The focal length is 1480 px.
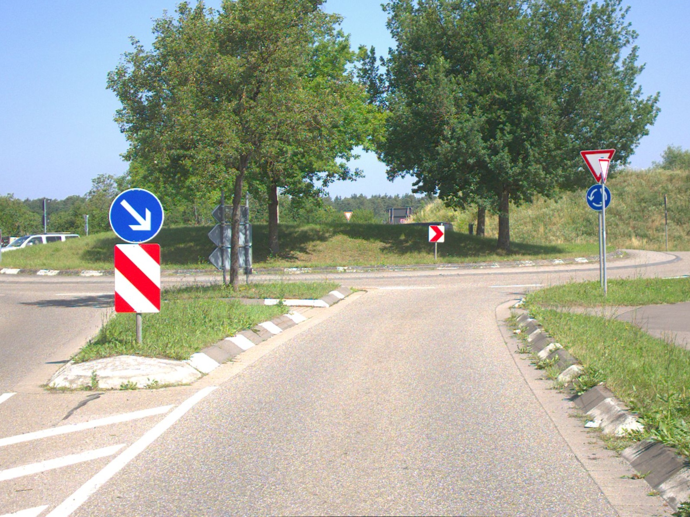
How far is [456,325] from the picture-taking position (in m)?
24.2

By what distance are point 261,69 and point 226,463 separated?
21.5 meters

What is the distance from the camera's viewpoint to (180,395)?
13.6 m

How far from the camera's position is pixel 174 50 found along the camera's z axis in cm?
2933

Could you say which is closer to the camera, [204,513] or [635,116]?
[204,513]

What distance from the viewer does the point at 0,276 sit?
43.8m

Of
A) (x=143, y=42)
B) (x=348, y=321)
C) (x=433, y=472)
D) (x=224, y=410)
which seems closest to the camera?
(x=433, y=472)

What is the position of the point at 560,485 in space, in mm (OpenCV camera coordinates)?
(1304, 1363, 8903)

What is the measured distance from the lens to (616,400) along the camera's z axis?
1215 cm

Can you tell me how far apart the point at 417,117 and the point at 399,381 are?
3339 cm

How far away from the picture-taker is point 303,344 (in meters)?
19.6

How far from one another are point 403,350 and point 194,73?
39.1 feet

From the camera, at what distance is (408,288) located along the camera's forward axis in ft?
118

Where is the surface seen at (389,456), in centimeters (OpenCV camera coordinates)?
(30, 132, 992)

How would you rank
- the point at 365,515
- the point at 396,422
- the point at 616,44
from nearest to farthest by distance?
the point at 365,515, the point at 396,422, the point at 616,44

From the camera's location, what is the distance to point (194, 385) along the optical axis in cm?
1442

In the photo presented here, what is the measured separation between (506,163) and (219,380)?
32.1 m

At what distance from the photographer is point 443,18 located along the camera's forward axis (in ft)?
163

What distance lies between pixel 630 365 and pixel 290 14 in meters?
16.5

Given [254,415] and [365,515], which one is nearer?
[365,515]

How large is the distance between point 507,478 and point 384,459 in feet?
3.41

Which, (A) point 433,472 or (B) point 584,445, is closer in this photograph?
(A) point 433,472

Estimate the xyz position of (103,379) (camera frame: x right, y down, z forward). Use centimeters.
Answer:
(-230, 115, 1411)
